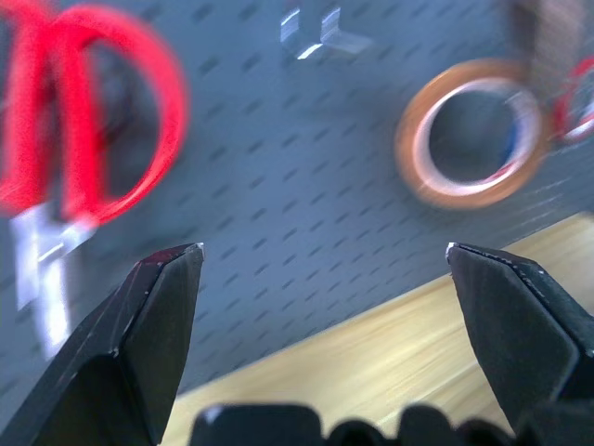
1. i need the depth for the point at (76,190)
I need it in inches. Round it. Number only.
6
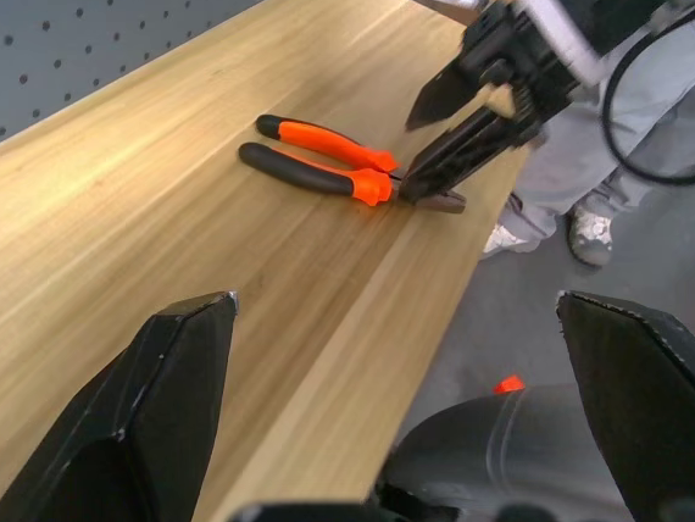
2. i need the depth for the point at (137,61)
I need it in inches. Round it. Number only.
14
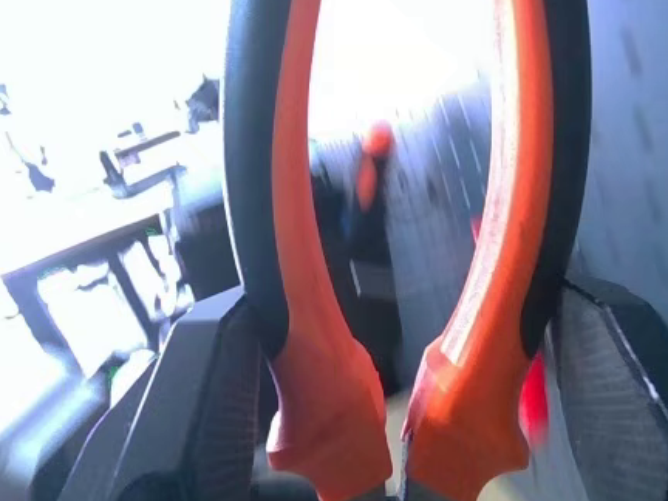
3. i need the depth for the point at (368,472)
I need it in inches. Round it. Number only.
4
